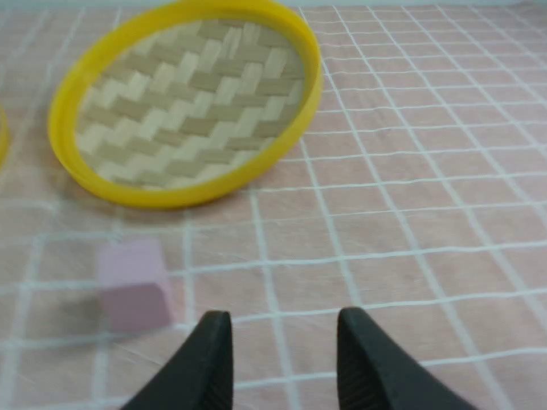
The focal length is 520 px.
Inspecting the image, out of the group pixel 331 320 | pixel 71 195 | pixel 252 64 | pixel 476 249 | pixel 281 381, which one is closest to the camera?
pixel 281 381

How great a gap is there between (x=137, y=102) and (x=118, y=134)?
0.128 ft

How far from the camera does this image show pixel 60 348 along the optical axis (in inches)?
10.92

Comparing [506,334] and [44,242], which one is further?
[44,242]

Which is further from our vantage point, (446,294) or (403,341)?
(446,294)

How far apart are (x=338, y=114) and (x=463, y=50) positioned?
21.9cm

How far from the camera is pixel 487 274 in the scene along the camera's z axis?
0.313m

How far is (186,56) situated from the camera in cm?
46.8

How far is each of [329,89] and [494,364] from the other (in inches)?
12.93

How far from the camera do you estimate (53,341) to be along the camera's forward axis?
0.281m

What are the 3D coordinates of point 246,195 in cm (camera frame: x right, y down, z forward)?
(-2.0, -0.7, 38.0)

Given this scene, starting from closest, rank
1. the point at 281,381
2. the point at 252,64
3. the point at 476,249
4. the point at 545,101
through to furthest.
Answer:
1. the point at 281,381
2. the point at 476,249
3. the point at 252,64
4. the point at 545,101

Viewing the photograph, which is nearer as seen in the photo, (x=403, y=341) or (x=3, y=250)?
(x=403, y=341)

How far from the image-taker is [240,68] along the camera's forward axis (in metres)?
0.448

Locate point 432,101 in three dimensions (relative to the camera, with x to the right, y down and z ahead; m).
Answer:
(0.151, -0.098, 0.499)

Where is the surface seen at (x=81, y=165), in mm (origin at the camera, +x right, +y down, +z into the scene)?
(-147, -30, 395)

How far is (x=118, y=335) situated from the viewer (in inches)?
11.13

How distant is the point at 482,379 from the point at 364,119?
27.2 cm

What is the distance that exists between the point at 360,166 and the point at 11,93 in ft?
1.146

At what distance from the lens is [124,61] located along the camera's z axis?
471 millimetres

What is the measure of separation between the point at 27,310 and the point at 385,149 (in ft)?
0.953

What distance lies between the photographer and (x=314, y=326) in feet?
0.930

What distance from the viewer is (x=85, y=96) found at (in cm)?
45.1
